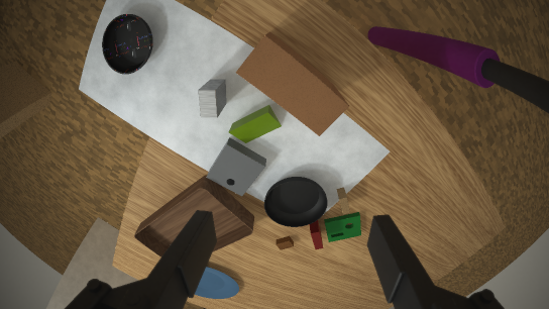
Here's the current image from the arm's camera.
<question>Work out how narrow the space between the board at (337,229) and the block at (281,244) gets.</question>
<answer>0.095 metres</answer>
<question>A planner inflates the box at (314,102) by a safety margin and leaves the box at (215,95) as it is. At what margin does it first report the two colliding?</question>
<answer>0.054 metres</answer>
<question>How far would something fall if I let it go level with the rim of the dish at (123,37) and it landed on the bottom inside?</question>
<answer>0.024 metres</answer>
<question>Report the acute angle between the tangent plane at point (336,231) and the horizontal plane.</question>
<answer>4 degrees</answer>
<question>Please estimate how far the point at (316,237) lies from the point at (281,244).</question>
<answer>0.119 metres</answer>
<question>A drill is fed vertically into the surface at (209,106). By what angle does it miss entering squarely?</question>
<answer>0 degrees</answer>
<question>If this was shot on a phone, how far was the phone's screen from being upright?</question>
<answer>59 degrees</answer>
